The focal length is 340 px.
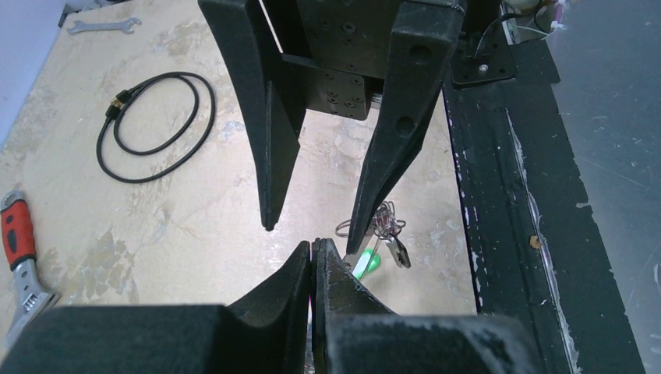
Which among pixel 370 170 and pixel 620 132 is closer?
pixel 370 170

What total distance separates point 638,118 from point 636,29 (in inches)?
4.72

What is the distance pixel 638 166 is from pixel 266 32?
36.5cm

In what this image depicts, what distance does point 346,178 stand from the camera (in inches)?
15.17

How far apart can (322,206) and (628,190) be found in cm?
29.6

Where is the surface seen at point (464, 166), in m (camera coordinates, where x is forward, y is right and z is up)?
(0.358, 0.139, 0.025)

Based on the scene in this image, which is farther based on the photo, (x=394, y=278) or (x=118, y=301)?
(x=118, y=301)

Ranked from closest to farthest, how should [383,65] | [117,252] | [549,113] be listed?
[383,65] < [549,113] < [117,252]

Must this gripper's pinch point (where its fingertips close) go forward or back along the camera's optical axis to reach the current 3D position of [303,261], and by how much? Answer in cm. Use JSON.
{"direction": "back", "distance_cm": 3.4}

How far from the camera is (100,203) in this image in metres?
0.452

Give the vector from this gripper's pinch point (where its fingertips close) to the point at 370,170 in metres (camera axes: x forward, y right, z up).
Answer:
(0.003, 0.024, 0.033)

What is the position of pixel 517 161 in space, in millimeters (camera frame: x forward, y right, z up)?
(344, 187, 29)

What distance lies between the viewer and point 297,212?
1.250 feet

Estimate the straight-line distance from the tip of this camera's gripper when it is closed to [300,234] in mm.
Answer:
224

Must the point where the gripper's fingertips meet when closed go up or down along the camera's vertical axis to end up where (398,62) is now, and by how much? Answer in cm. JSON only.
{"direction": "up", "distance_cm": 6.8}

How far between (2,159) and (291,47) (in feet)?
2.111

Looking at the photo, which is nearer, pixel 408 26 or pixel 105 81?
pixel 408 26

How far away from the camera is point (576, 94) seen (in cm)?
35.7

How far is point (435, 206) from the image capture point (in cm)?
34.9

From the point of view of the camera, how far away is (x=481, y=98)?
1.261 ft

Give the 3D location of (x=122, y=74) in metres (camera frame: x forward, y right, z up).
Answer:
(0.562, -0.361, 0.196)

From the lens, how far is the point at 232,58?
138mm

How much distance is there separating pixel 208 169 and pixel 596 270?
43.0 centimetres

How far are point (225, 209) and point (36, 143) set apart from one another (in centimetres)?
39.0

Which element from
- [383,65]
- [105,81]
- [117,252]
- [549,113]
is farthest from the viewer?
[105,81]

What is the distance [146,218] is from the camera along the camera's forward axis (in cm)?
42.5

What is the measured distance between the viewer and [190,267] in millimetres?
382
